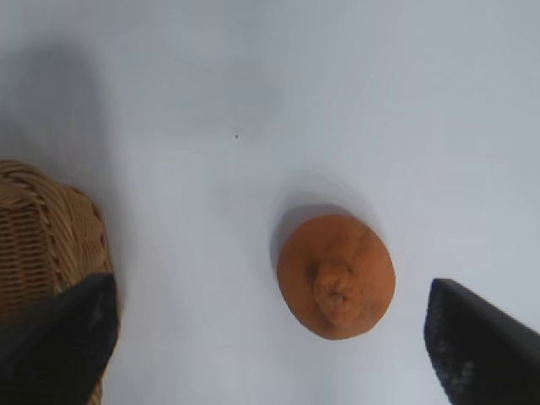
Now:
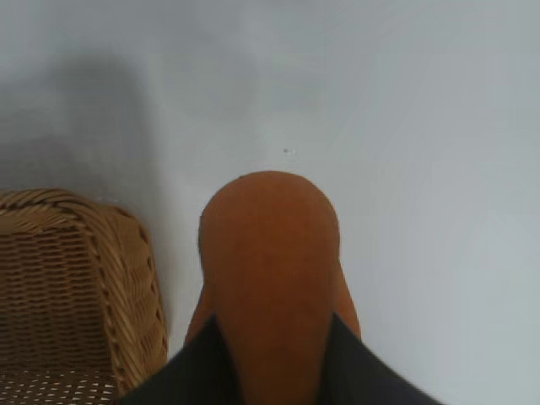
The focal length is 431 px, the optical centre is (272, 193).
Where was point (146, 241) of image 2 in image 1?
[99, 219]
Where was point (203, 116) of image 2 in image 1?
[158, 101]
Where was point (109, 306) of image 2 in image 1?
[59, 273]
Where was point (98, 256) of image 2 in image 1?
[49, 225]
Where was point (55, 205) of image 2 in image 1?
[7, 175]
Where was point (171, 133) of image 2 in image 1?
[126, 117]
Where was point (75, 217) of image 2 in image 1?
[27, 186]
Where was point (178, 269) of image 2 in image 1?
[131, 249]
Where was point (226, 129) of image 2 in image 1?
[180, 113]
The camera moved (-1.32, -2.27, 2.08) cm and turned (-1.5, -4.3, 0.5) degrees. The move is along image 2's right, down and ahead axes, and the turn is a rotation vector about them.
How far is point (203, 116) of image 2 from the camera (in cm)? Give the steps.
In image 1: (158, 101)
Lens distortion: small
Without the rotation = (158, 101) rotated by (1.5, 4.3, -0.5) degrees = (191, 92)
Shift in y = 92 − 116 = -24 px
Pixels from centre = 92 − 193 = -101 px
Depth = (focal length × move down − pixels from centre × move ahead) / shift = (431 × (-2.27) − (-101) × 2.08) / (-24) = (-978.37 − (-210.08)) / (-24) = -768.29 / (-24) = 32.0 cm
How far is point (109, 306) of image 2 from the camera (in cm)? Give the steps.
In image 1: (59, 273)
Lens distortion: small
Without the rotation = (59, 273) rotated by (1.5, 4.3, -0.5) degrees = (99, 261)
Shift in y = 261 − 306 = -45 px
Pixels from centre = 261 − 193 = 68 px
Depth = (focal length × move down − pixels from centre × move ahead) / shift = (431 × (-2.27) − 68 × 2.08) / (-45) = (-978.37 − 141.44) / (-45) = -1119.81 / (-45) = 24.9 cm
